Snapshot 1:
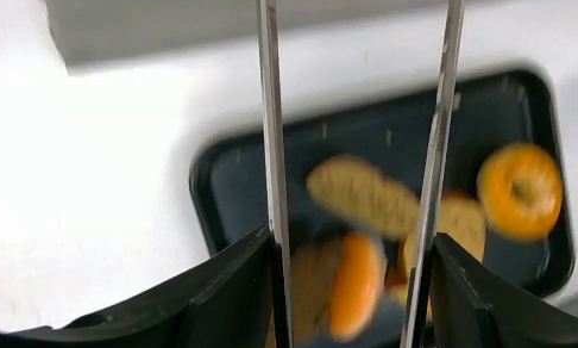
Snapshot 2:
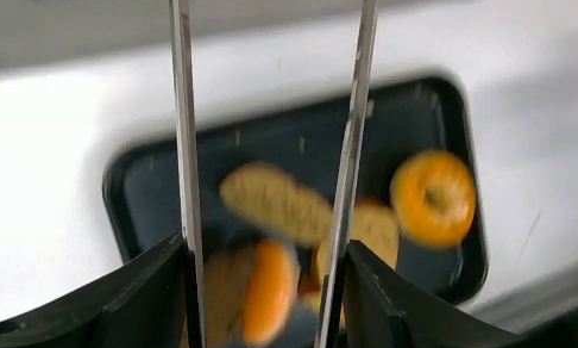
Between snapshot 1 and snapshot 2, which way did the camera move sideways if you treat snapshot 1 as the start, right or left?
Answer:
Right.
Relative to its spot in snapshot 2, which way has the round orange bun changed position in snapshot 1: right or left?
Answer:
Right.
